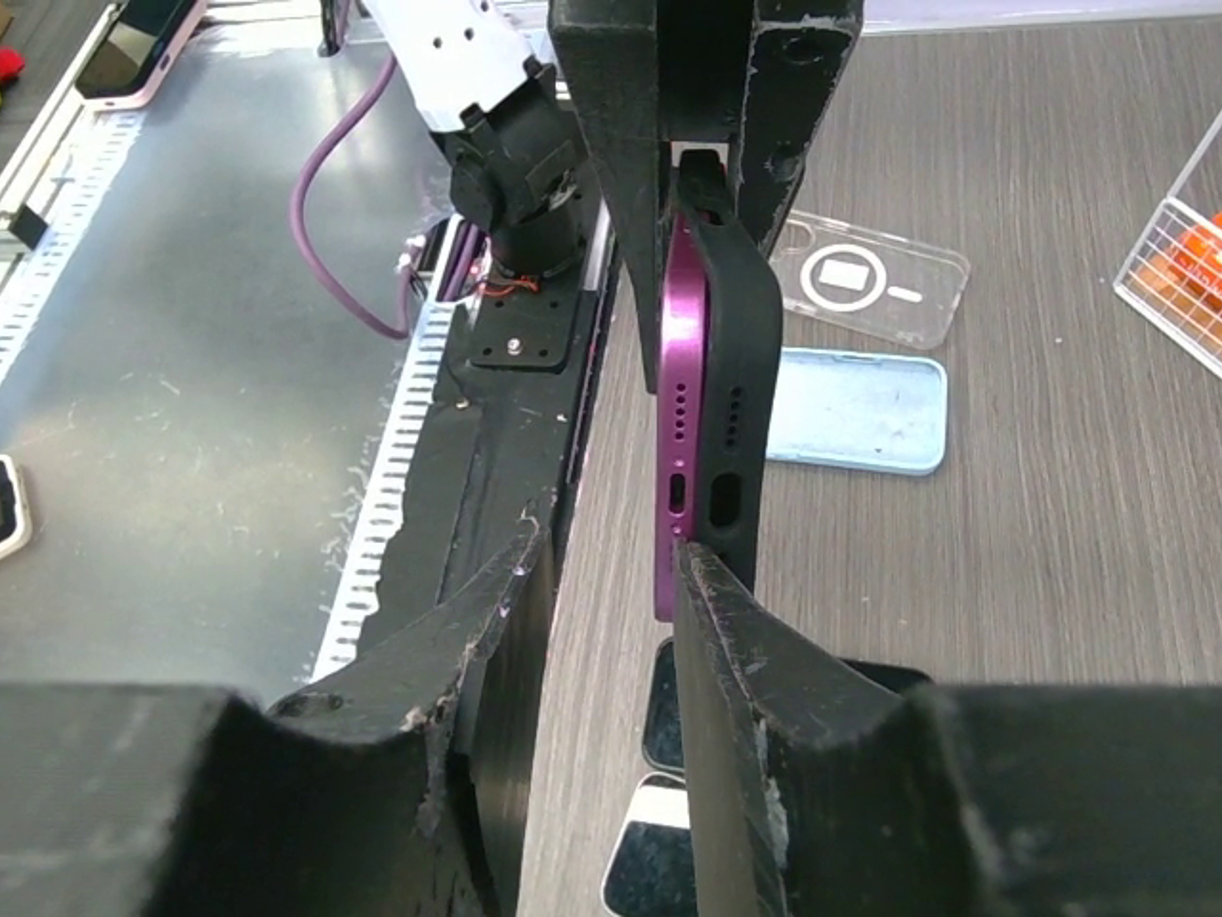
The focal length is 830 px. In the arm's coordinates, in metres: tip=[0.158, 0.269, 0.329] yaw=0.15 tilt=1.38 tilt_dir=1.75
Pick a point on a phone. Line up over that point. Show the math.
Phone: pixel (680, 363)
Where the gripper would land: (701, 785)
Error right in the image ≈ 0.015 m (as if seen from straight overhead; perspective puts the point's pixel left of the landing spot)
Error up in the image ≈ 0.022 m
Image right, in the arm's axes = (cos(yaw), sin(yaw)) = (cos(0.15), sin(0.15)) = (0.989, 0.149)
Image up, in the arm's axes = (-sin(yaw), cos(yaw)) = (-0.149, 0.989)
Move = error right * image right + error up * image up = 0.015 * (0.989, 0.149) + 0.022 * (-0.149, 0.989) = (0.012, 0.024) m
Goal = tip + move = (0.158, 0.269) + (0.012, 0.024) = (0.170, 0.293) m
Length of the move = sqrt(0.012^2 + 0.024^2) = 0.027 m
Lined up to begin with (within 0.02 m)? 0.027 >= 0.02, so no
